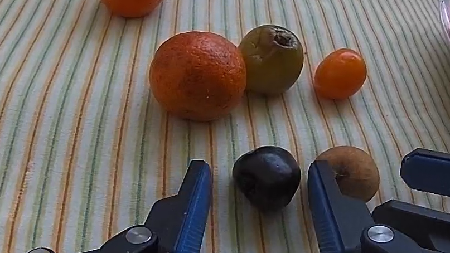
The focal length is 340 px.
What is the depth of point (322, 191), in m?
0.099
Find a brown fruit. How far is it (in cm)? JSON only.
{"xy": [355, 170], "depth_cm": 12.6}
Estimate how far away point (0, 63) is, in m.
0.129
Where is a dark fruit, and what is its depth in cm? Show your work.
Location: (268, 173)
Edge pixels: (247, 152), (290, 200)
Apparent size = √((290 − 247)² + (200 − 152)²) = 64 px
Actual size ≈ 2.3 cm
Depth = focal length × actual size ÷ apparent size = 340 × 2.3 ÷ 64 = 12.2 cm
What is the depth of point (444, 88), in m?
0.210
